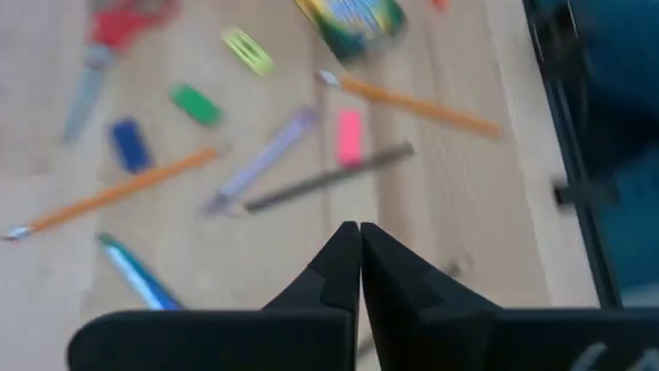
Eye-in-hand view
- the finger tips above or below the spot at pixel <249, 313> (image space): Above.
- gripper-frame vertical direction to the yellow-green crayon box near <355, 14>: Up.
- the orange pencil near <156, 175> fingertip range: 24.8 cm.
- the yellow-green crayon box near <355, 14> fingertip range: 27.9 cm.
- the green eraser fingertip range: 26.5 cm.
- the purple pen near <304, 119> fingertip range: 22.8 cm.
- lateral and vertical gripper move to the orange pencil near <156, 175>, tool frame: Left by 15.7 cm, down by 4.5 cm.
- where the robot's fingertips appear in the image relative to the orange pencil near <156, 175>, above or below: Below.
